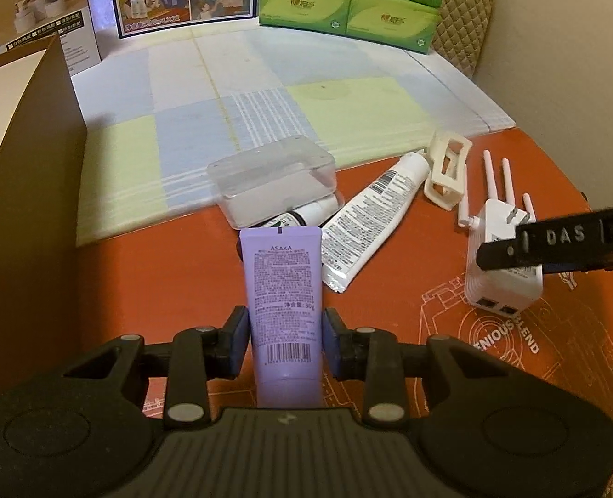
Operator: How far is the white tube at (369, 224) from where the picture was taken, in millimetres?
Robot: I'd estimate 257 millimetres.
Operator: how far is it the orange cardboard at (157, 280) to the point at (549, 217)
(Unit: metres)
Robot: I'd say 0.378 metres.
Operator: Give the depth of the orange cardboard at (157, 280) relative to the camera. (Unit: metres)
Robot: I'd say 0.222 metres.
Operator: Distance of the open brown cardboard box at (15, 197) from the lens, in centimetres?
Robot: The depth is 13.1 centimetres.
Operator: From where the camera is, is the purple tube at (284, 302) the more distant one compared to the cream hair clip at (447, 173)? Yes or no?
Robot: No
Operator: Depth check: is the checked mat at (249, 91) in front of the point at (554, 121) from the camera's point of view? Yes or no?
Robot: Yes
